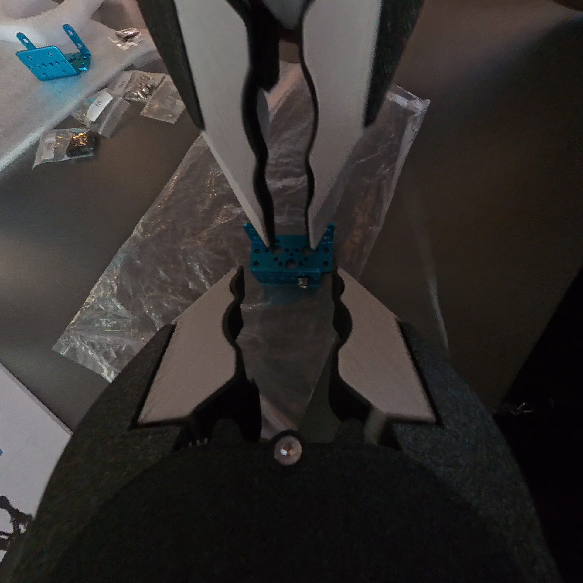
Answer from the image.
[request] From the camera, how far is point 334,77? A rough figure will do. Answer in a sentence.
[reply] That's 3 inches.
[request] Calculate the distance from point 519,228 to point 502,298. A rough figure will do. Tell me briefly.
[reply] Close to 2 inches.
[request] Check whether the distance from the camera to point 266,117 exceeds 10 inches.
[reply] No.
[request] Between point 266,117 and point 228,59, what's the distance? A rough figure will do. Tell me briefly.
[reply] Looks like 2 inches.
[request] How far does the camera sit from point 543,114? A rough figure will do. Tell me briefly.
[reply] Estimated at 7 inches.
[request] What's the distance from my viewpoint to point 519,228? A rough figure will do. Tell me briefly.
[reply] About 6 inches.
